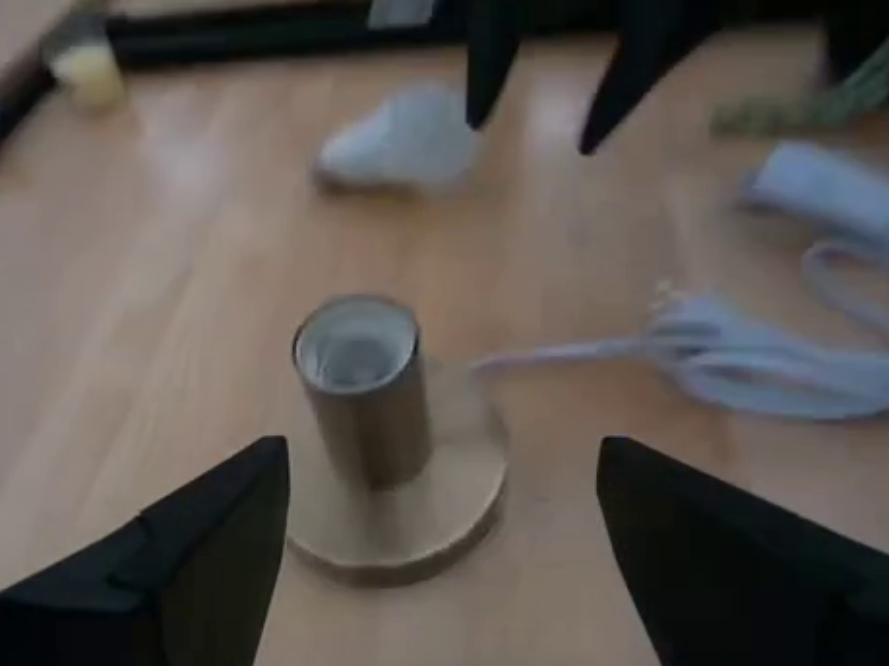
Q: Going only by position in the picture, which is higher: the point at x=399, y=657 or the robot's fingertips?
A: the robot's fingertips
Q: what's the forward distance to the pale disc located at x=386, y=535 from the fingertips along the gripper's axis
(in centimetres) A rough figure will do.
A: 9 centimetres
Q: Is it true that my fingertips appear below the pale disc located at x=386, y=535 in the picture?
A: no
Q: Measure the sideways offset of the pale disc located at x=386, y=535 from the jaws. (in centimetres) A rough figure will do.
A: left by 1 centimetre
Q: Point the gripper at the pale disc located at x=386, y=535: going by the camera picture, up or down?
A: down
